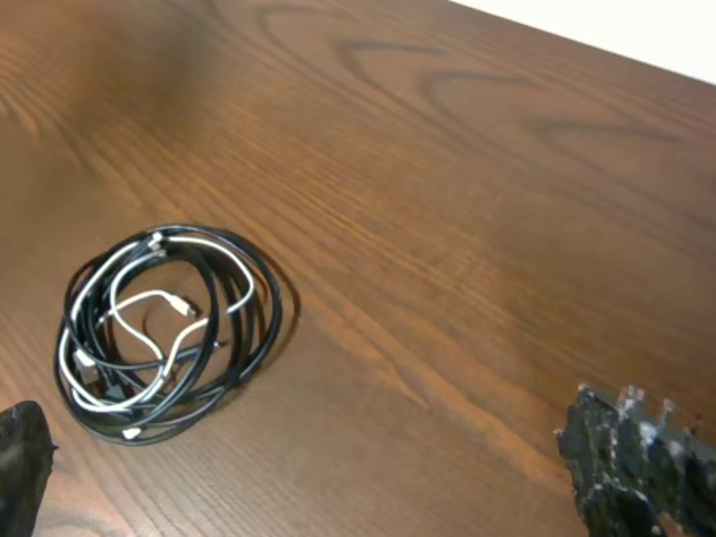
Measured from the camera, the spot at (x=354, y=54) is 19.5 inches away.
The spot at (x=18, y=323) and the spot at (x=105, y=175) differ in depth, and the closer of them is the spot at (x=18, y=323).
The estimated depth of the spot at (x=279, y=401) from the camera is 13.9 inches.
The actual distance between the spot at (x=18, y=323) and the spot at (x=279, y=401) is close to 9.1 inches.
The spot at (x=105, y=175) lies at a distance from the spot at (x=195, y=206) of about 4.1 inches.
The spot at (x=195, y=206) is at a depth of 16.9 inches.
Measured from the camera, the spot at (x=534, y=187) is 16.4 inches away.
Measured in 3D, the distance from the spot at (x=664, y=230) to the spot at (x=534, y=187) is 3.6 inches.
